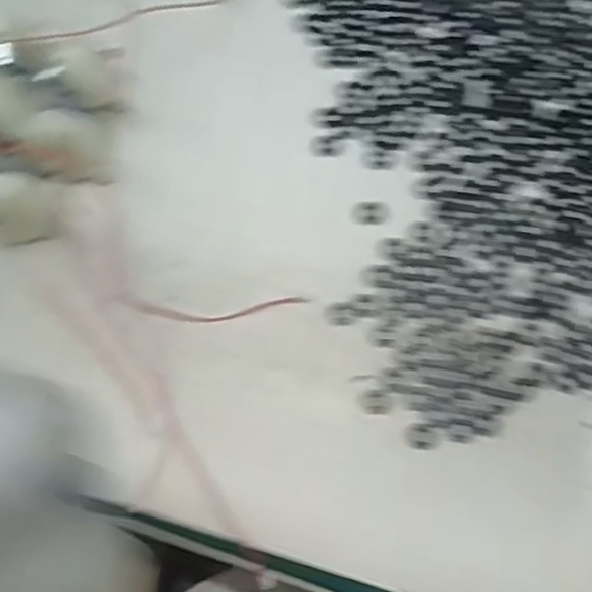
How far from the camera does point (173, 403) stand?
25.7cm

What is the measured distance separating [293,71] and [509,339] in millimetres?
164

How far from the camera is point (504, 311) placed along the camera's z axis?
0.270 m

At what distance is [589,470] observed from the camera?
25.2cm

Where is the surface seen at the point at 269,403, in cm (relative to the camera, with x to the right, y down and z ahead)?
(-1.1, 4.6, 25.6)

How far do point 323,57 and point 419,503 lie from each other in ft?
0.702

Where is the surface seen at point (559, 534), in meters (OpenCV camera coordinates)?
(0.108, 0.098, 0.248)

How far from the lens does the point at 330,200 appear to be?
0.928 feet

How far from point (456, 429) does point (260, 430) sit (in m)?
0.083

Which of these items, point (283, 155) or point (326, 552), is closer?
point (326, 552)

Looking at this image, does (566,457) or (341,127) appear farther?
(341,127)

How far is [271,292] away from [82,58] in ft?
0.449

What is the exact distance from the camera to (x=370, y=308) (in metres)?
0.271

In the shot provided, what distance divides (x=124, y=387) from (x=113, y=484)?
40 millimetres

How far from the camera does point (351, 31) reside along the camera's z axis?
11.92 inches

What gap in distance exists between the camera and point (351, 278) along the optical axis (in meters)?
0.274

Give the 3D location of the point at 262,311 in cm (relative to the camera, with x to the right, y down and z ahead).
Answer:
(-1.5, 0.7, 26.9)

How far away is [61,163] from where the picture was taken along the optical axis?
0.275 metres

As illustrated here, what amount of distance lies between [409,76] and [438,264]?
9.6 centimetres

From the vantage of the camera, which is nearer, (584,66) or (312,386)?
(312,386)

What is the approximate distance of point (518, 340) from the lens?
0.265m
